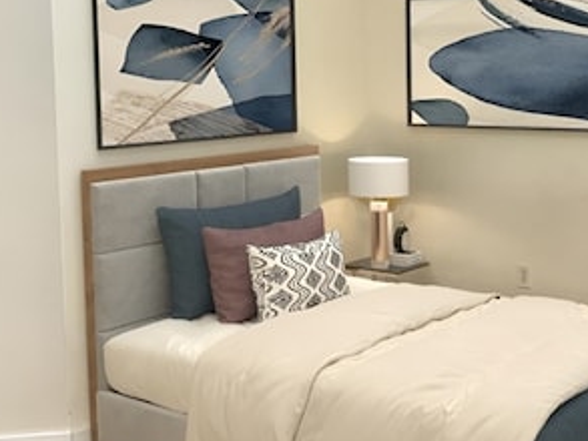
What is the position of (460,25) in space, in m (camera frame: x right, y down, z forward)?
(0.89, -1.04, 4.74)

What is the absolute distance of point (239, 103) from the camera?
4424mm

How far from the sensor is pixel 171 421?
140 inches

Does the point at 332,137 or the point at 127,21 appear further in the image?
the point at 332,137

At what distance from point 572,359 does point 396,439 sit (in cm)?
69

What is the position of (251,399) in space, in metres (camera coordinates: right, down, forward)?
(-0.13, 0.60, 3.14)

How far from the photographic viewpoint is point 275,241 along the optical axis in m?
3.97

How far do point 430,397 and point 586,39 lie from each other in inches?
90.8

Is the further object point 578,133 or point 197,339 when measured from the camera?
point 578,133

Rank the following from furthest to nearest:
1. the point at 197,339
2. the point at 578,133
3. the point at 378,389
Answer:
1. the point at 578,133
2. the point at 197,339
3. the point at 378,389

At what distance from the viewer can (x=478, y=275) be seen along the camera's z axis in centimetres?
490

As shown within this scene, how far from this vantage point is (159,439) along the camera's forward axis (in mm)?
3620

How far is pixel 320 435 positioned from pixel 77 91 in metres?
1.74

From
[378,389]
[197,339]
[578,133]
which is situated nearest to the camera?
[378,389]

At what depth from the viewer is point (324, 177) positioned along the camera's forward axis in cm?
501

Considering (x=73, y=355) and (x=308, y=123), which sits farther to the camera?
(x=308, y=123)

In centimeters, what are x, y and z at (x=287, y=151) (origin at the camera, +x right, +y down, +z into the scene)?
(-3, -35, 464)

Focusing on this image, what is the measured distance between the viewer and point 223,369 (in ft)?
10.7

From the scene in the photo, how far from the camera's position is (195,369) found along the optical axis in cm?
341

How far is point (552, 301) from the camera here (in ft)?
12.3

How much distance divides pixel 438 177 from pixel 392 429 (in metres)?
2.45

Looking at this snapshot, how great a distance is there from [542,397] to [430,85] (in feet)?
8.36

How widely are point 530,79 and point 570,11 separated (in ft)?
1.32
